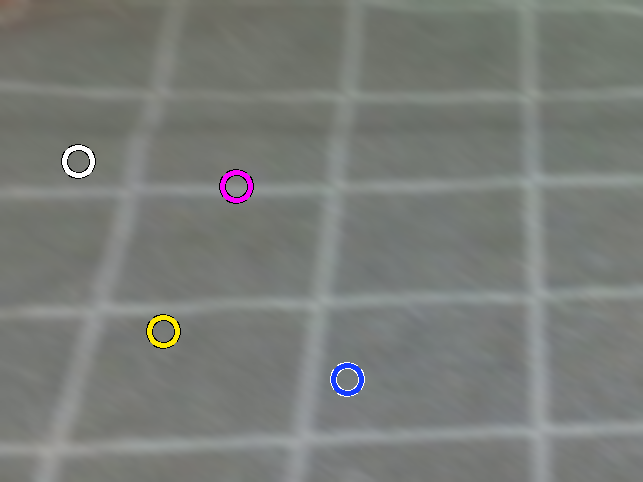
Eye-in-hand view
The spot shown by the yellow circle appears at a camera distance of 30.8cm.
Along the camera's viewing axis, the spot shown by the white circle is 35.6cm out.
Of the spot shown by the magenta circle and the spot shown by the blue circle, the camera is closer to the spot shown by the blue circle.
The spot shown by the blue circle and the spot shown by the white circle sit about 10.4cm from each other.
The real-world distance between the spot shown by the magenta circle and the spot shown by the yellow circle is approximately 4.9cm.
